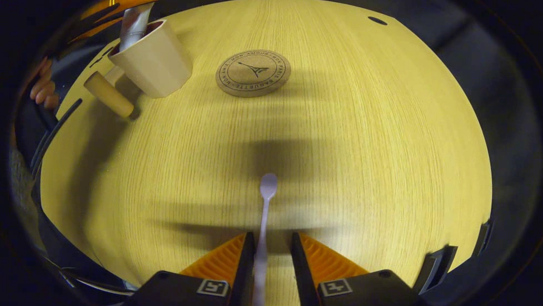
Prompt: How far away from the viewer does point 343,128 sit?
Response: Roughly 6.4 inches.

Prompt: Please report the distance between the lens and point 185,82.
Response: Close to 7.7 inches.

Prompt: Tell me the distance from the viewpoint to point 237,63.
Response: About 7.9 inches from the camera.

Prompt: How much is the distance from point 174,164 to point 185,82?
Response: I'd say 4.9 inches.

